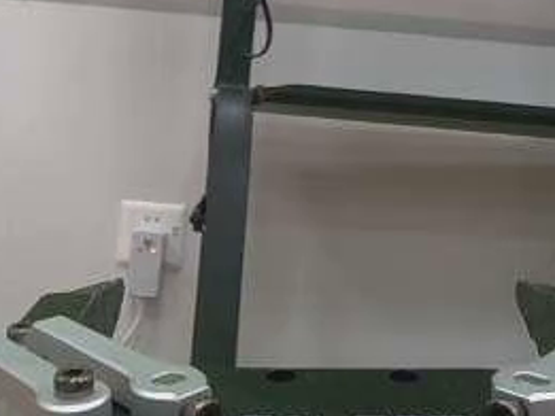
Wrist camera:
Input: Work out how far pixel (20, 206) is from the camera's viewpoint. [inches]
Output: Depth: 43.8 in.
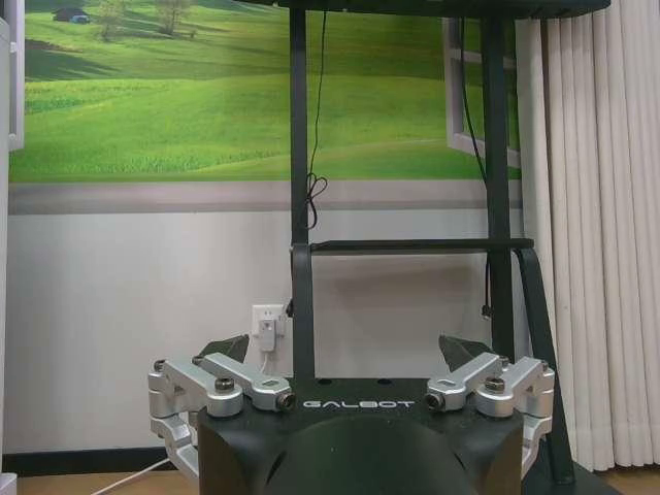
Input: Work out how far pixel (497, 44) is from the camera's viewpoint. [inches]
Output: Depth: 41.1 in.
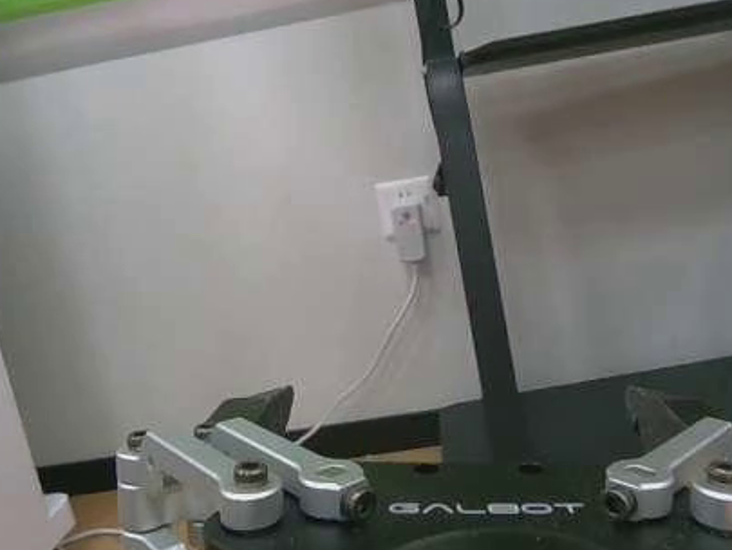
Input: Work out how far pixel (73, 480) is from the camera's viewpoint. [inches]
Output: Depth: 49.7 in.
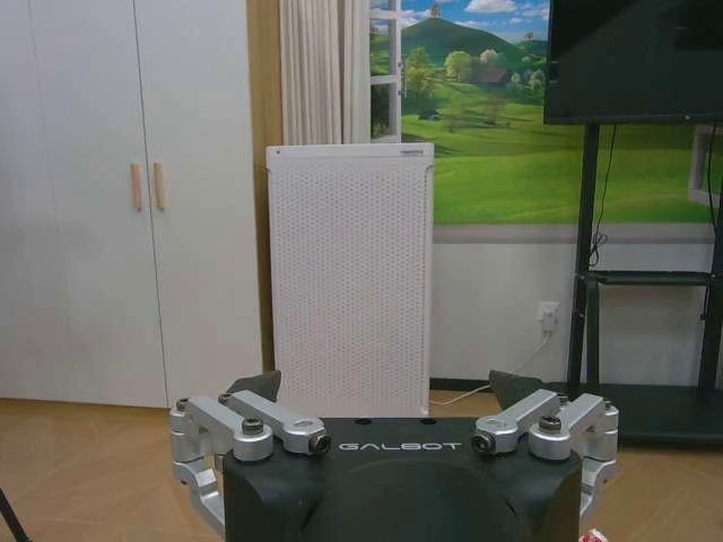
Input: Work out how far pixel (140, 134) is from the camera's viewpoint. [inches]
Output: Depth: 61.2 in.
